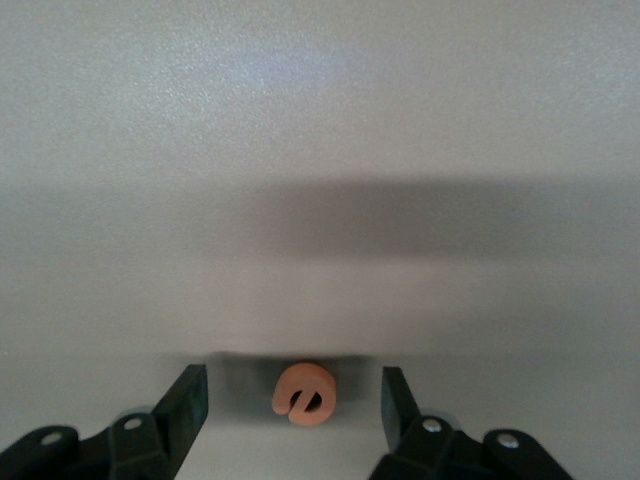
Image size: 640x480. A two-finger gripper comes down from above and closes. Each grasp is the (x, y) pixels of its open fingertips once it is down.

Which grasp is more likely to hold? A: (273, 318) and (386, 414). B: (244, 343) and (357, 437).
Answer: B

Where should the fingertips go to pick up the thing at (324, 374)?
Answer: [[249, 381], [362, 395]]

